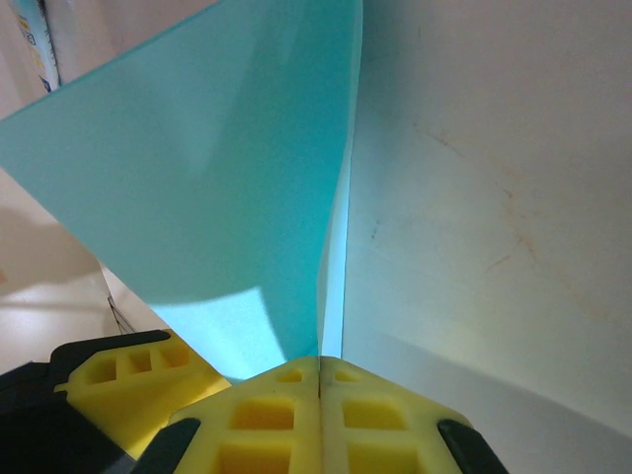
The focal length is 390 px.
Say whether the spot at (353, 278) is located less than 0.076 meters from the camera that shot this.
no
The spot at (353, 278) to the spot at (107, 459), how far in m?
Roughly 0.11 meters in a straight line.
Is the spot at (107, 459) more in the foreground than the spot at (447, 330)?
no
What's farther from the viewpoint: the spot at (623, 145) or the spot at (209, 15)?
The spot at (209, 15) is further away.
The spot at (171, 80) is how far from the camera in m?
About 0.09 meters.
